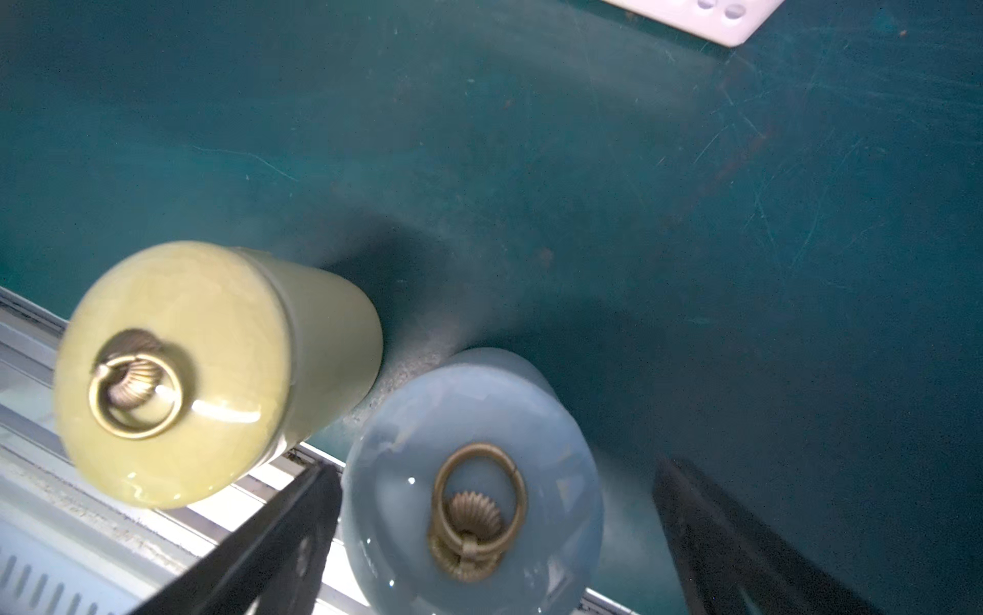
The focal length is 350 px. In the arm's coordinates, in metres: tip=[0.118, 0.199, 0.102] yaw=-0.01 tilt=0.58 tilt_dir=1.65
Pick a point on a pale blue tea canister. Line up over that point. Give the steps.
Pale blue tea canister: at (472, 509)
Spot straight below the gripper: (492, 491)
Error right in the picture ≈ -0.005 m
Error up in the picture ≈ -0.003 m
Picture right, in the arm's axes = (cos(yaw), sin(yaw)) = (cos(-0.01), sin(-0.01)) = (1.000, -0.010)
Picture up, in the arm's axes = (-sin(yaw), cos(yaw)) = (0.010, 1.000)
Move = error right * picture right + error up * picture up = -0.005 * (1.000, -0.010) + (-0.003) * (0.010, 1.000) = (-0.005, -0.003) m
New position = tip + move = (0.118, 0.199) + (-0.005, -0.003) = (0.113, 0.196) m
Distance to move = sqrt((-0.005)^2 + (-0.003)^2) = 0.006 m
Already lined up (within 0.02 m)? 0.006 < 0.02, so yes
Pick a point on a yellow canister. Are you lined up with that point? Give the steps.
Yellow canister: at (220, 349)
Spot straight below the gripper: (492, 491)
Error right in the picture ≈ -0.087 m
Error up in the picture ≈ 0.035 m
Picture right, in the arm's axes = (cos(yaw), sin(yaw)) = (cos(-0.01), sin(-0.01)) = (1.000, -0.010)
Picture up, in the arm's axes = (-sin(yaw), cos(yaw)) = (0.010, 1.000)
Move = error right * picture right + error up * picture up = -0.087 * (1.000, -0.010) + 0.035 * (0.010, 1.000) = (-0.087, 0.036) m
New position = tip + move = (0.118, 0.199) + (-0.087, 0.036) = (0.031, 0.235) m
Distance to move = sqrt((-0.087)^2 + 0.036^2) = 0.094 m
Lined up (within 0.02 m)? 0.094 >= 0.02, so no
